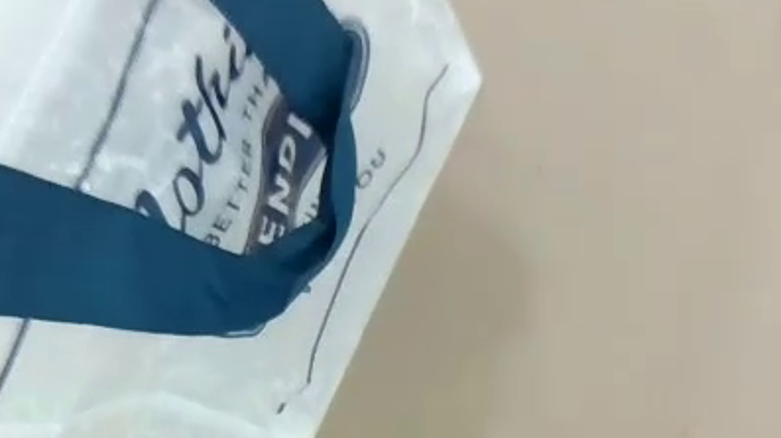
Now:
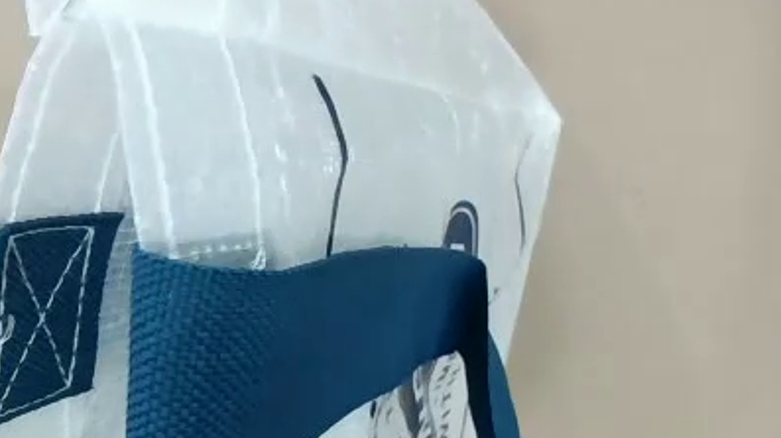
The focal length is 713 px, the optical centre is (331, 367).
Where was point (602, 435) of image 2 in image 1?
[471, 390]
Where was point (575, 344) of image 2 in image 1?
[459, 290]
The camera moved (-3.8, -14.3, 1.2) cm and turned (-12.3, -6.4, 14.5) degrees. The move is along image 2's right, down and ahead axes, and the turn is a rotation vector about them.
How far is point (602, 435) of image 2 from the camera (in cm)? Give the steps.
Match in image 1: (471, 390)
Lens distortion: too large to triangulate
Estimated depth ≈ 39.7 cm
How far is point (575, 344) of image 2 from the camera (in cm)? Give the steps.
Match in image 1: (459, 290)
Lens distortion: too large to triangulate
Estimated depth ≈ 37.6 cm
